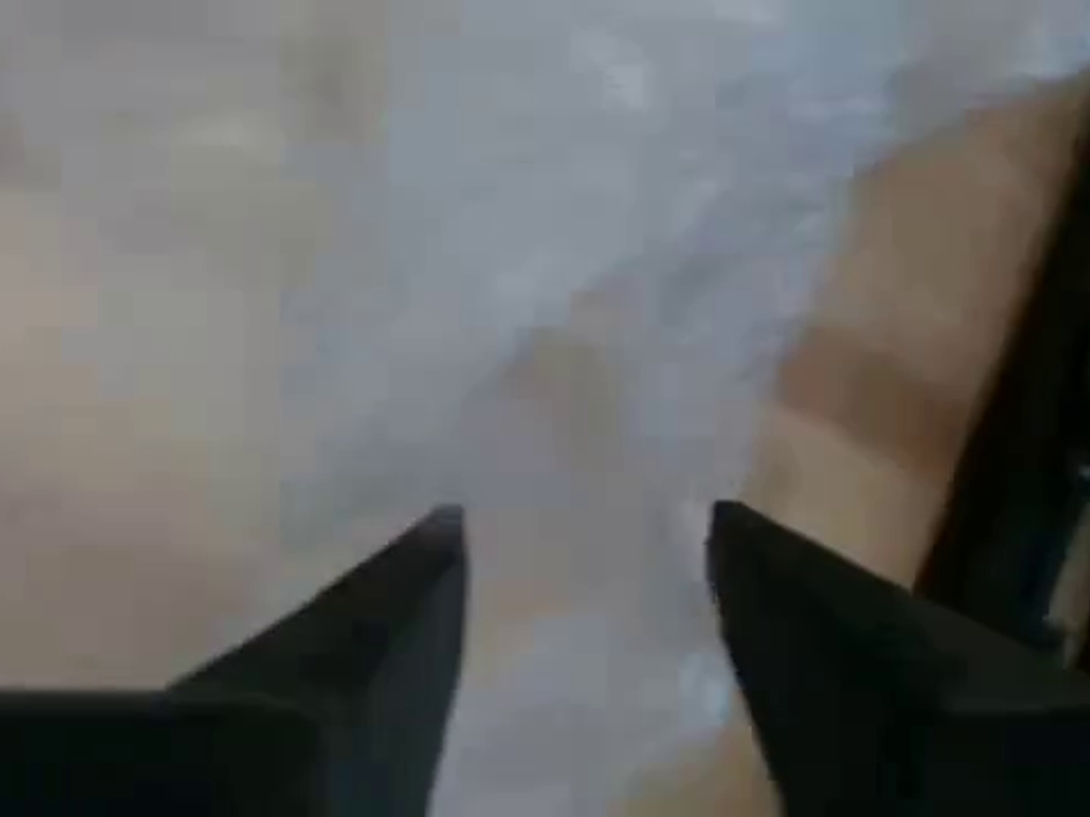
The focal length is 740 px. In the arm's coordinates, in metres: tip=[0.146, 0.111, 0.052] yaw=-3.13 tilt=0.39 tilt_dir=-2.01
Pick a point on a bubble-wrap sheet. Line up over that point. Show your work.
Bubble-wrap sheet: pixel (359, 259)
Where the gripper would land: (542, 496)
Error right in the image ≈ -0.038 m
Error up in the image ≈ 0.049 m
Image right, in the arm's axes = (cos(yaw), sin(yaw)) = (cos(-3.13), sin(-3.13)) = (-1.000, -0.012)
Image up, in the arm's axes = (-sin(yaw), cos(yaw)) = (0.012, -1.000)
Move = error right × image right + error up × image up = -0.038 × (-1.000, -0.012) + 0.049 × (0.012, -1.000) = (0.039, -0.049) m
Target = tip + move = (0.146, 0.111) + (0.039, -0.049) = (0.185, 0.062) m
Distance to move = √(0.039² + (-0.049)²) = 0.063 m
Lined up already (within 0.02 m)? 0.063 ≥ 0.02, so no
